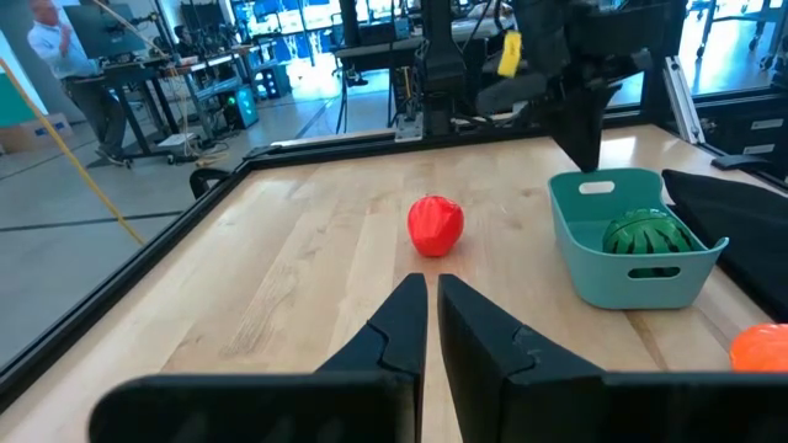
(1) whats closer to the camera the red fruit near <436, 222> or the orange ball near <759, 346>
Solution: That's the orange ball.
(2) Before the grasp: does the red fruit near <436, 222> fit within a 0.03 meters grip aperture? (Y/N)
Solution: N
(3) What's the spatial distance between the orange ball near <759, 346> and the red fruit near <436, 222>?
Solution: That's roughly 0.255 meters.
